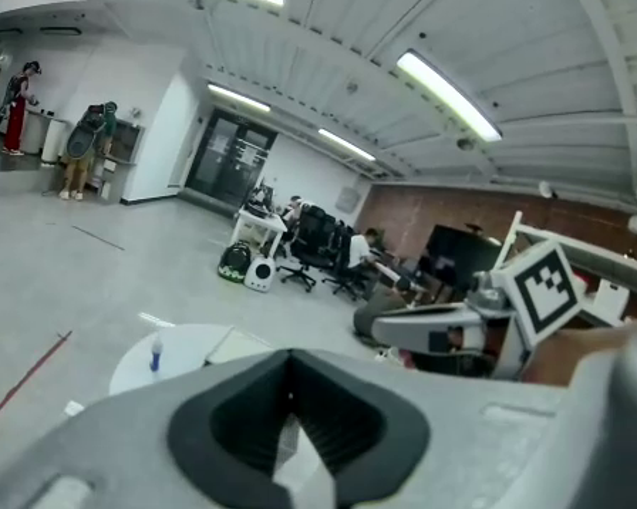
Between the point at (x=459, y=343) and the point at (x=368, y=202), which is further from where the shot was taken? point at (x=368, y=202)
between the point at (x=130, y=111) and the point at (x=142, y=283) which is further from camera point at (x=130, y=111)
Let me know the depth of the point at (x=320, y=87). Answer in feet. Roughly is fine. Digits only. 9
How far off is the point at (x=381, y=122) from whoever took this picture (feet)? Roughly is fine. Digits only. 10
How far from the camera would you say the point at (x=319, y=312) is (feet)? Roughly is fine. Digits only. 9
How far is the point at (x=320, y=87) from the point at (x=130, y=111) (feet)? Roughly is fine. Digits only. 10
Quick check: how far is the point at (x=381, y=122) from the point at (x=459, y=343) (feet)? Roughly is fine. Digits only. 12
